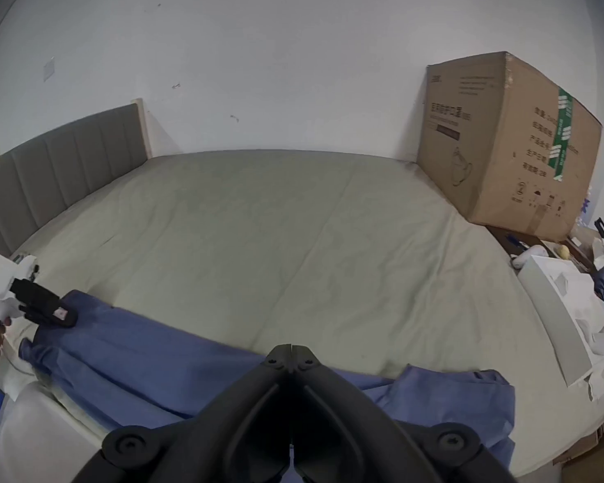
- Let me know whether the spot at column 467, row 307 is farther from the camera than 6 inches.
A) Yes B) No
- A) Yes
- Guess how far the spot at column 318, row 222 is from the lens.
A) 43.1 inches B) 91.6 inches C) 20.3 inches
- C) 20.3 inches
- Distance of the spot at column 439, row 358 from the lens?
A) 3.8 inches B) 2.4 inches C) 6.2 inches D) 9.9 inches
- D) 9.9 inches
- Which one is less deep in the scene, the spot at column 248, row 116 or the spot at column 455, row 120?
A) the spot at column 248, row 116 B) the spot at column 455, row 120
- B) the spot at column 455, row 120
- how far away is the spot at column 345, row 152 from the spot at column 318, row 222
A) 47.0 inches B) 125.3 inches C) 76.8 inches D) 28.8 inches
- D) 28.8 inches
- How far away does the spot at column 278, row 176 sit from the point where this was shot?
A) 7.9 inches B) 57.5 inches C) 29.7 inches D) 15.3 inches
- C) 29.7 inches
- how far away is the spot at column 345, row 152 from the camera in this shot
A) 43.4 inches B) 75.8 inches
- A) 43.4 inches
- how far is it the spot at column 278, row 176 to the spot at column 439, row 358
A) 13.5 inches B) 26.6 inches C) 52.2 inches D) 102.6 inches
- B) 26.6 inches
